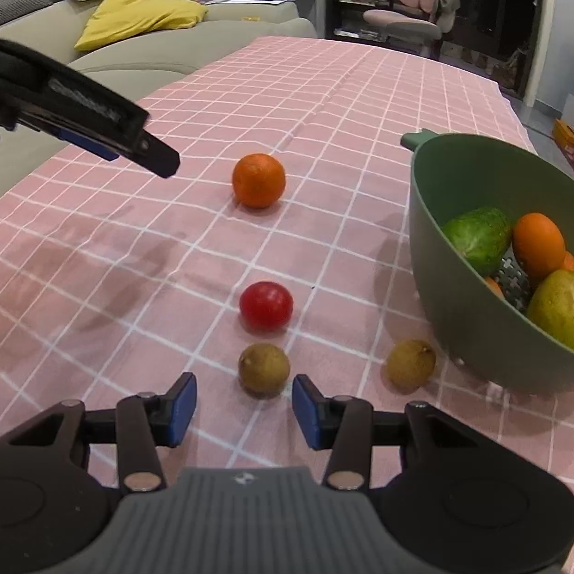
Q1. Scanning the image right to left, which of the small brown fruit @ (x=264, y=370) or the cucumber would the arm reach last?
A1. the small brown fruit

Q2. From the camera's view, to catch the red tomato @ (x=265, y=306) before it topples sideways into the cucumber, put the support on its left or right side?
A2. right

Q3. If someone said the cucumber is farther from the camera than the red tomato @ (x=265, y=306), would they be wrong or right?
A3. wrong

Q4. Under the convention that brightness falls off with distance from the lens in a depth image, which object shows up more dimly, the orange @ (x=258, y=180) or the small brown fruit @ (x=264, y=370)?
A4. the orange

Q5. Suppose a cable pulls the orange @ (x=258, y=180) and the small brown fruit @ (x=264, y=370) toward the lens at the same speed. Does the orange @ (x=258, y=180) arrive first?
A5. no

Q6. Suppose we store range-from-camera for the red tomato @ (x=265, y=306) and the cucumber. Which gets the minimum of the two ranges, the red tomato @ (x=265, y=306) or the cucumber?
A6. the cucumber

